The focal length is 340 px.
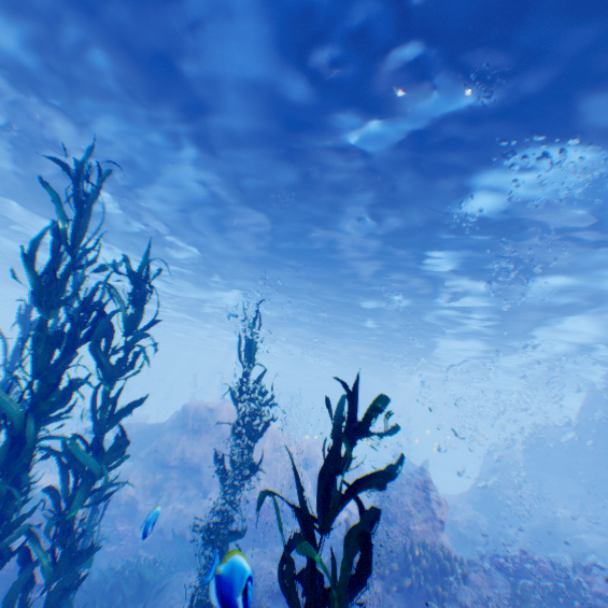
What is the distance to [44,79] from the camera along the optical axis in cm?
924

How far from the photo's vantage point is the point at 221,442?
16.1 m

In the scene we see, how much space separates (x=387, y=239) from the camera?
13.4 metres

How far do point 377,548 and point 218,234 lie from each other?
1325cm

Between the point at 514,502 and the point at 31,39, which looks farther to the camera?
the point at 514,502

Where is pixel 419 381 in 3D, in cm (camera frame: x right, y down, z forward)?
(1611, 1092, 4763)

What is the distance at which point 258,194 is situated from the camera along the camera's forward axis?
12.3 meters

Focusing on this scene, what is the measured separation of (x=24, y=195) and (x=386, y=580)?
20348 mm

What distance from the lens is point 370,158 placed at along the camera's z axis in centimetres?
963

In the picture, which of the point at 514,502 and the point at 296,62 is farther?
the point at 514,502

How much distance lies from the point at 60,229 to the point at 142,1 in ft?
17.3

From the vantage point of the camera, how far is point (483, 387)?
4249 centimetres

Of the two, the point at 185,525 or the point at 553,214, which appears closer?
the point at 553,214

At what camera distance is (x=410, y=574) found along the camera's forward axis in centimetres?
821

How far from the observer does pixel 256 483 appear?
15.0m

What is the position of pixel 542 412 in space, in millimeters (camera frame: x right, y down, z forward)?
(38674, 17678, 54723)

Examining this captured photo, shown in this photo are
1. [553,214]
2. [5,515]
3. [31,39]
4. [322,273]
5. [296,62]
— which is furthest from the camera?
[322,273]

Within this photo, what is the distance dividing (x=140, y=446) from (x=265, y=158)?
53.7 feet

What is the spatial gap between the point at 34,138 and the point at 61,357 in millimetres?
10737

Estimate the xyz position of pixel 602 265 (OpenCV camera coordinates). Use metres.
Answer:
(10.65, -1.36, 12.29)

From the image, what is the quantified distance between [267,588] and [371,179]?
11606 mm

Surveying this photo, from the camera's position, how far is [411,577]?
8039mm

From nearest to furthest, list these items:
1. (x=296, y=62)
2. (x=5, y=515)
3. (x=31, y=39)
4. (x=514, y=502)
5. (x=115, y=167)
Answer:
(x=5, y=515) → (x=296, y=62) → (x=31, y=39) → (x=115, y=167) → (x=514, y=502)
